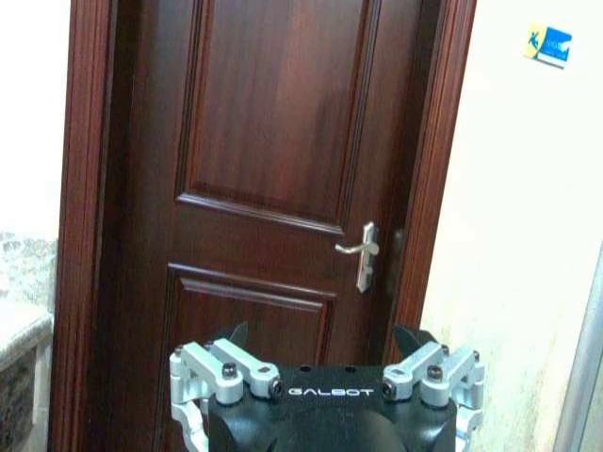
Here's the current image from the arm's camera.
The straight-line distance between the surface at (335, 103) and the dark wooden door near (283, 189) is 20.7 centimetres.
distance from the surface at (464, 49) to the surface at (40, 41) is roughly 86.6 centimetres
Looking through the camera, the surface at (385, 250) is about 79.8 centimetres away.
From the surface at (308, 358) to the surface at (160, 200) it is 47.9 centimetres.
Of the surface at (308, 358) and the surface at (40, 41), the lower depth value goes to the surface at (40, 41).
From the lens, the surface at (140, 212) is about 70.7 centimetres away.
